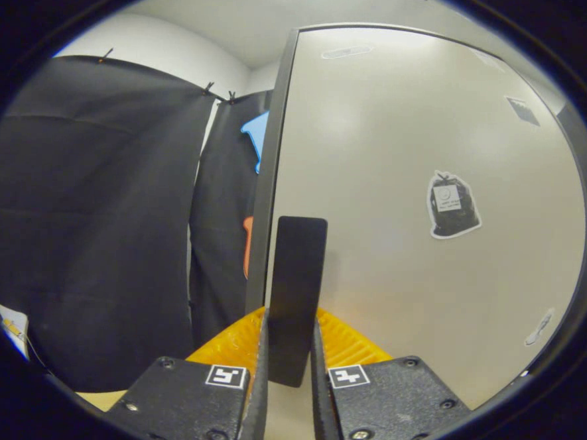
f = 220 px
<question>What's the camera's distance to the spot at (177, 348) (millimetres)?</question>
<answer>495 mm</answer>
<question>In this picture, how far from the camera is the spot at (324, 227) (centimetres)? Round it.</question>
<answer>11 cm</answer>
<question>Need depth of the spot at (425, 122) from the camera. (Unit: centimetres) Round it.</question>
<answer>12 cm</answer>
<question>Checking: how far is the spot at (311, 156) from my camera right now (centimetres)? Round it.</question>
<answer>15 cm</answer>
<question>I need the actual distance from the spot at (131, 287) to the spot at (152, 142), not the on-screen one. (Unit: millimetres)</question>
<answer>462 mm</answer>
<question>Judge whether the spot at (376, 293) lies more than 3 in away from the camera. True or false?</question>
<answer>True</answer>
